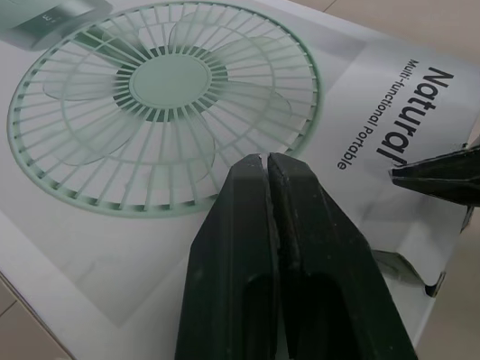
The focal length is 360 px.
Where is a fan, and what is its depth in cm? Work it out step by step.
Position in the image: (134, 115)
Endpoints: (9, 139), (319, 81)
Apparent span = sqrt((319 - 9)^2 + (139 - 81)^2) = 315 px
Actual span ≈ 10.6 cm
Distance = focal length * actual span / apparent span = 360 * 10.6 / 315 = 12.1 cm
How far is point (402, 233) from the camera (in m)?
0.098
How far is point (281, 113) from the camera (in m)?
0.121
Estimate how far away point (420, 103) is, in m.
0.123
